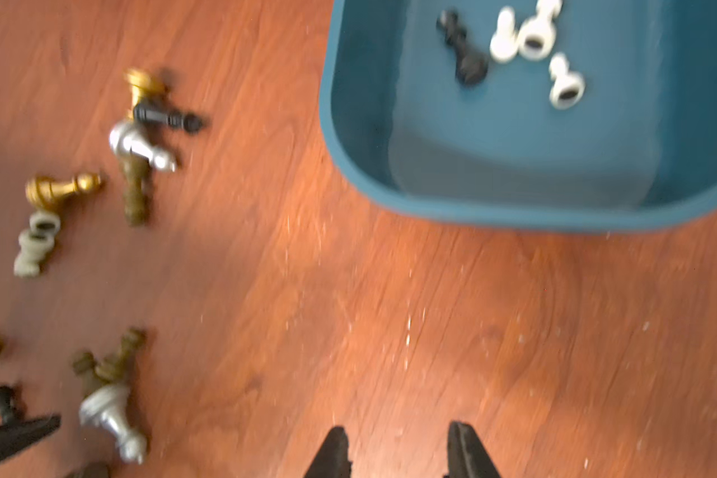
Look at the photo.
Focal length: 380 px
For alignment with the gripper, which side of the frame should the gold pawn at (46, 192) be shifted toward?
Right.

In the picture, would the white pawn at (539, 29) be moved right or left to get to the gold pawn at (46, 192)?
Left.

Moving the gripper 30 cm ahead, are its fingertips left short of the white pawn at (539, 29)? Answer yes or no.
No.

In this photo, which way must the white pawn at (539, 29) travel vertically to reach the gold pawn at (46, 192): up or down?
Down.

